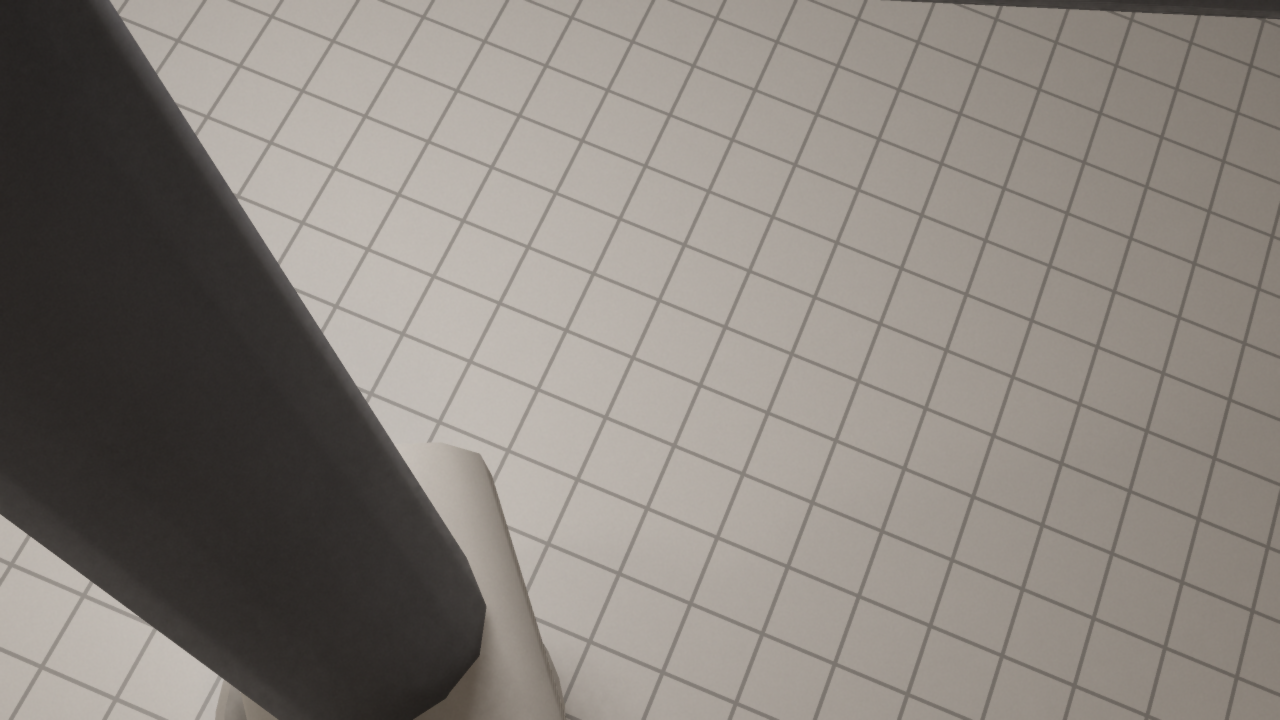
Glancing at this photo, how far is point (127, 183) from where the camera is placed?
29.7 cm

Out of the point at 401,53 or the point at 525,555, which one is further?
the point at 401,53

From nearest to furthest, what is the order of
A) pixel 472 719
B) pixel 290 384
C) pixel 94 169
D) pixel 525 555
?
pixel 94 169, pixel 290 384, pixel 472 719, pixel 525 555

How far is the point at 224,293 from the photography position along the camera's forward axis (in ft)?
1.130

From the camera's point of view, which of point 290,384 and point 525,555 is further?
point 525,555

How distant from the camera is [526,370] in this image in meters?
0.830

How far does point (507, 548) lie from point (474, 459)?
3.5cm

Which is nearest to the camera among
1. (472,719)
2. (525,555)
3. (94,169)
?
(94,169)

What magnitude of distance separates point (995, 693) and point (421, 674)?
12.97 inches

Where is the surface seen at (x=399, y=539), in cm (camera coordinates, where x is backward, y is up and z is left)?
(-48.4, -4.9, 6.5)

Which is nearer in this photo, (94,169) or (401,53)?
(94,169)

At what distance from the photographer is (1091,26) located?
964mm

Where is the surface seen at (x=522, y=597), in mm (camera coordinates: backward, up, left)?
(-627, -83, 41)

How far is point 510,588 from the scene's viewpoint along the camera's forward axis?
2.044 ft

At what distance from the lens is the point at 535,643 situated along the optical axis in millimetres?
620

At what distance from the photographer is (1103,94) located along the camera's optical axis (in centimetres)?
94.3

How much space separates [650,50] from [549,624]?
31.4cm

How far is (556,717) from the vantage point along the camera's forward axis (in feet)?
1.994

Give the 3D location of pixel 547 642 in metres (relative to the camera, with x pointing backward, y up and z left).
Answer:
(-0.771, -0.122, 0.040)

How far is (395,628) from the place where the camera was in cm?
50.7

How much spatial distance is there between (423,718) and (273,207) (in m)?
0.352

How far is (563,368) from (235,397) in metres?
0.472

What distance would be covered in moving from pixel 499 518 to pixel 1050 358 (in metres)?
0.341
